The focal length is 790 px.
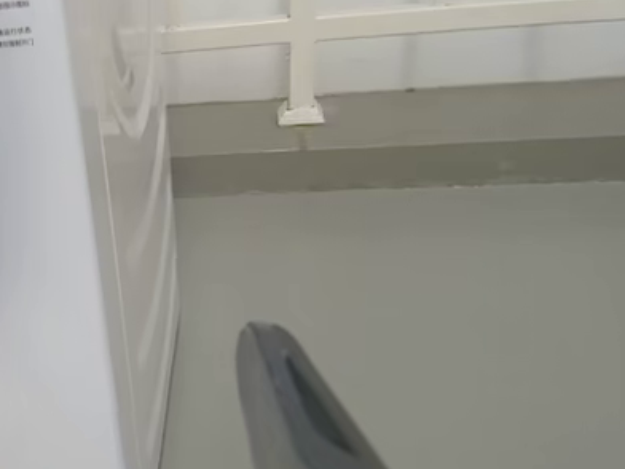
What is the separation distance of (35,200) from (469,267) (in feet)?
2.334

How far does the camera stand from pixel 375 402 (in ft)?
2.714

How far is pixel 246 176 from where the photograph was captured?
1.196m

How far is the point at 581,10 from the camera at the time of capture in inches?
49.61

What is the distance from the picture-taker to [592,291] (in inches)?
39.78

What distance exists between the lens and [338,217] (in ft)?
3.807

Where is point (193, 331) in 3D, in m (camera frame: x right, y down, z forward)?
(-0.134, 0.111, 0.913)

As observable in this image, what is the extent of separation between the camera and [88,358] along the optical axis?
48.5 centimetres

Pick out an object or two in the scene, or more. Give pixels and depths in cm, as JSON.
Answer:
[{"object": "white railing", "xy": [617, 5], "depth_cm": 126.7}]

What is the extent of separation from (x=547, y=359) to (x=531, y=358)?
0.049 feet

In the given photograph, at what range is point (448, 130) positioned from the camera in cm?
124.6

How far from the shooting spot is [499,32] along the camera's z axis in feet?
4.371

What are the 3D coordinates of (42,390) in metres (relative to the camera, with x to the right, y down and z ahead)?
(-0.174, 0.104, 0.497)
